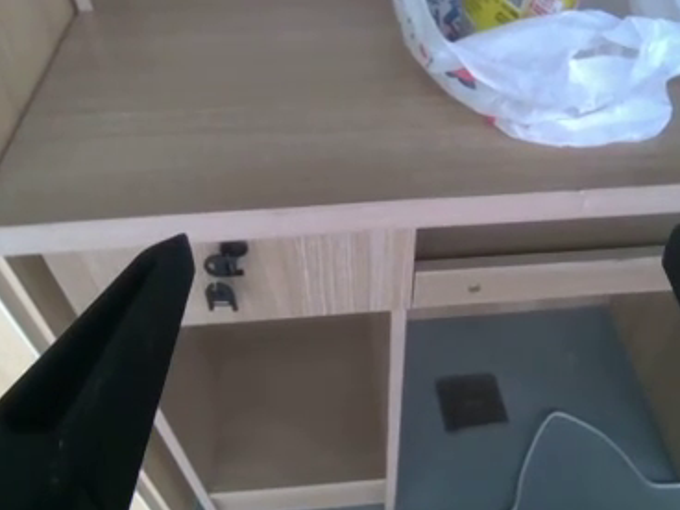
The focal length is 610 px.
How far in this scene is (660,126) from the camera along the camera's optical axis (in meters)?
0.46

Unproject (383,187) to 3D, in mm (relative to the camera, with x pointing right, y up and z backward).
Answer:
(33, 48, -433)

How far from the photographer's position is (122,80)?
528 millimetres

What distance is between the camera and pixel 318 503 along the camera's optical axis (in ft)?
2.95

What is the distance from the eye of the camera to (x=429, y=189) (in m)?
0.43

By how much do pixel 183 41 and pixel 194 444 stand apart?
0.49 m

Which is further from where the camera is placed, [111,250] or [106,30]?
[106,30]

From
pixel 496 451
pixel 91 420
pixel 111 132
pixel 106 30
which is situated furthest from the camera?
pixel 496 451

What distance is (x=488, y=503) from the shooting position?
93.2cm

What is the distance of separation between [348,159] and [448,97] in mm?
116

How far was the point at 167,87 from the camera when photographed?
519 mm

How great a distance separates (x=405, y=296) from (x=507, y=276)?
89 millimetres

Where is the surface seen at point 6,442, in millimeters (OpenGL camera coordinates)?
(-42, -24, -77)

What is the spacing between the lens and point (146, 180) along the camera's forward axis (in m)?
0.44

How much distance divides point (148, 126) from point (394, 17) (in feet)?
0.87

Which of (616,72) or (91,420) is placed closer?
(91,420)

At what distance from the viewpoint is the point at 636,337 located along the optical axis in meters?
1.04

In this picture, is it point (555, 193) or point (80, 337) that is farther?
point (555, 193)

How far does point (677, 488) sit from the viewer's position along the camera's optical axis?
3.061ft

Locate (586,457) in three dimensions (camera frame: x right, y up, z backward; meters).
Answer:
(0.416, -0.341, -0.972)

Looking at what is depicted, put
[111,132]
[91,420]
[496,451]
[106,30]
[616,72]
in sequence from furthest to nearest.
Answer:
[496,451] > [106,30] > [111,132] > [616,72] > [91,420]

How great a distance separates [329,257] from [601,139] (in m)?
0.23

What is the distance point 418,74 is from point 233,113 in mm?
164
